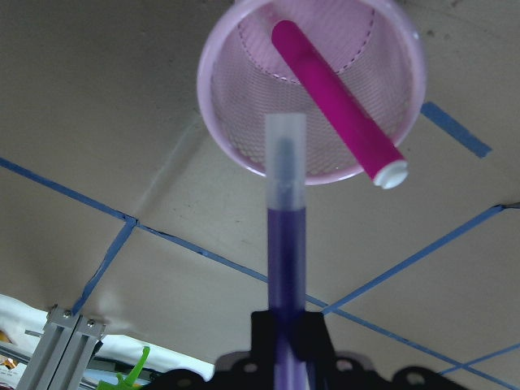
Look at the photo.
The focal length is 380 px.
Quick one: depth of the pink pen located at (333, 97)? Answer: Estimated at 16.5 centimeters.
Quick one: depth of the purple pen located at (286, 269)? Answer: Estimated at 14.4 centimeters.
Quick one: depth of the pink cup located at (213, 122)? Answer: Estimated at 16.3 centimeters.
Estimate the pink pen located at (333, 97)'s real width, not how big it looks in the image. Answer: 1.5 centimeters, roughly.
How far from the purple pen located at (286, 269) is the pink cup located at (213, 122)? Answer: About 7.0 centimeters.
